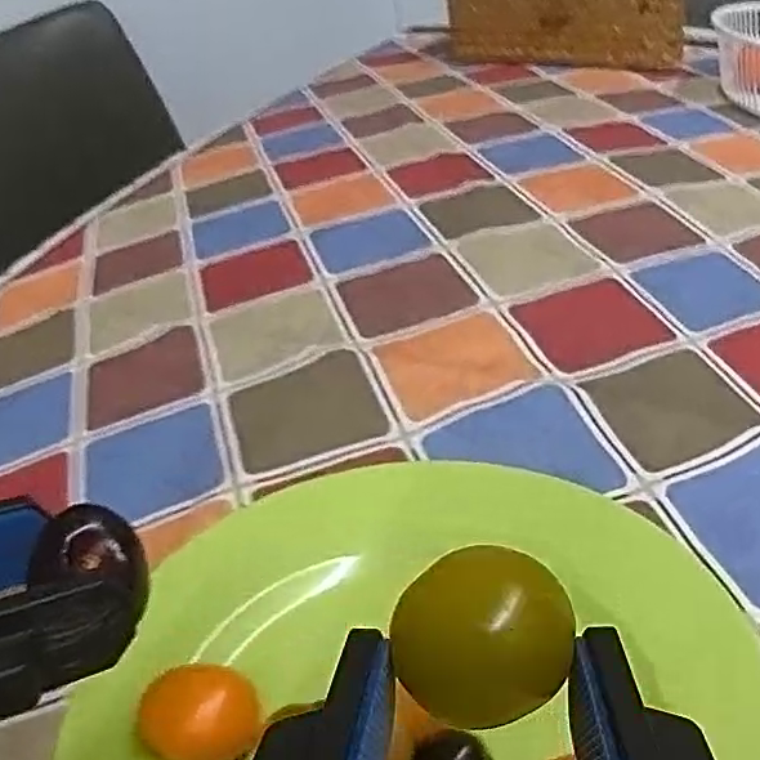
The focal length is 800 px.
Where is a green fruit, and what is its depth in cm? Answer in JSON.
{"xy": [483, 633], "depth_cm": 11.3}
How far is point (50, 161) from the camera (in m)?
0.91
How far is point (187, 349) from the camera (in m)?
0.41
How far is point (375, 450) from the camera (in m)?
0.34
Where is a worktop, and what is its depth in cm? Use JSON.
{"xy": [728, 349], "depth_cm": 37.5}
